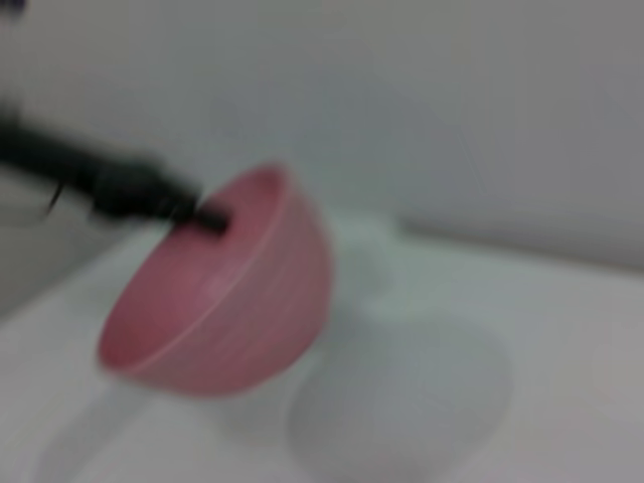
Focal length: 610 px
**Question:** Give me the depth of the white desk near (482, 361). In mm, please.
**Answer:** 414 mm

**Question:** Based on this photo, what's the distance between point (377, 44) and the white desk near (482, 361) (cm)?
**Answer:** 29.0 cm

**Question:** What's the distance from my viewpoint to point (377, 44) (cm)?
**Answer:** 53.8 cm

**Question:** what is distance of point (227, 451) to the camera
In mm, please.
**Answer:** 428 mm

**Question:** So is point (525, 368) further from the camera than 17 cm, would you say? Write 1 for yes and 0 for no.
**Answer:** 1

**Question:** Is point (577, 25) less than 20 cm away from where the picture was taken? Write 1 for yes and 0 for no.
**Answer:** 0

